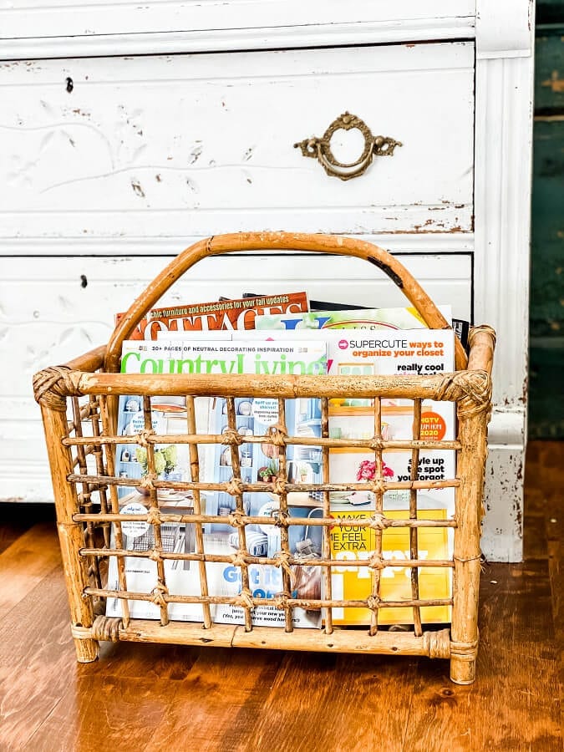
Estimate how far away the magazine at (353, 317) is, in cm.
85.8
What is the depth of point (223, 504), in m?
0.806
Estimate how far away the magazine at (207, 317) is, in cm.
88.6
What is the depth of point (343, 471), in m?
0.803
